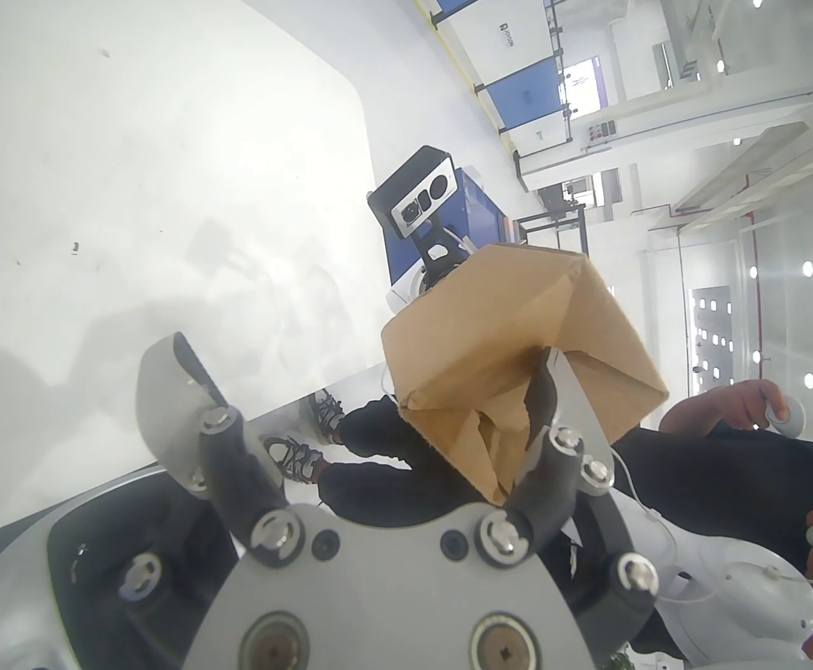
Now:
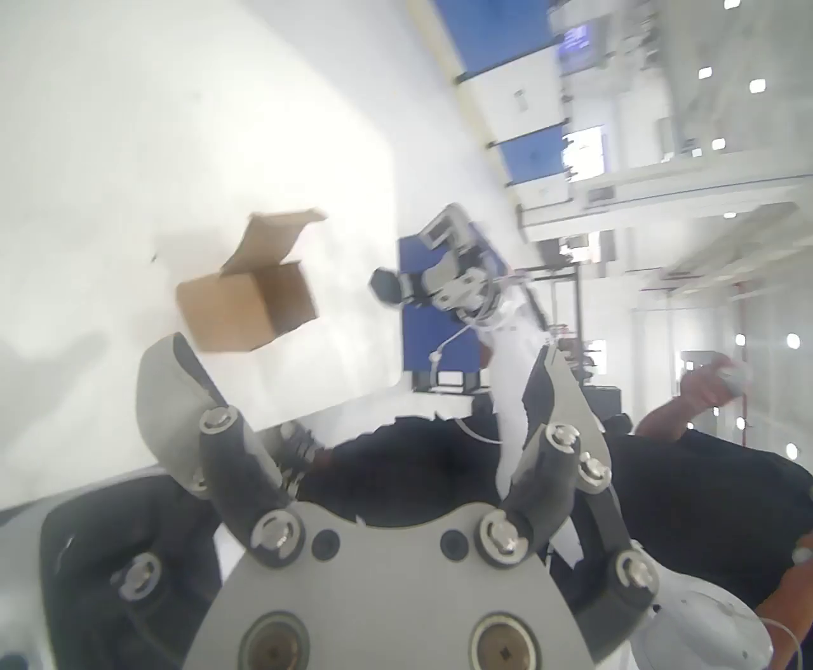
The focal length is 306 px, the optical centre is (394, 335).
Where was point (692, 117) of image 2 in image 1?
[691, 38]
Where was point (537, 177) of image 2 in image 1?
[531, 119]
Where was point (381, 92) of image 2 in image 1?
[352, 41]
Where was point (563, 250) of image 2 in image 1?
[565, 196]
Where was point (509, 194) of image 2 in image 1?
[503, 141]
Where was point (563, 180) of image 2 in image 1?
[560, 119]
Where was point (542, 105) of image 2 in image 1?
[529, 39]
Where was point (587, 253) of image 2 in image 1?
[591, 197]
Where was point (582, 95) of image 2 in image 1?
[572, 25]
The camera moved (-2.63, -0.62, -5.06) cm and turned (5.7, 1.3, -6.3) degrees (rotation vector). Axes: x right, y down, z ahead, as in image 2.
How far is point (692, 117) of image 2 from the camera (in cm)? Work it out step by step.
Same point in image 1: (691, 38)
Lens distortion: too large to triangulate
Depth ≈ 416.0 cm
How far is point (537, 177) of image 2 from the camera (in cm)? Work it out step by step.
Same point in image 1: (531, 119)
Lens distortion: too large to triangulate
Depth ≈ 490.4 cm
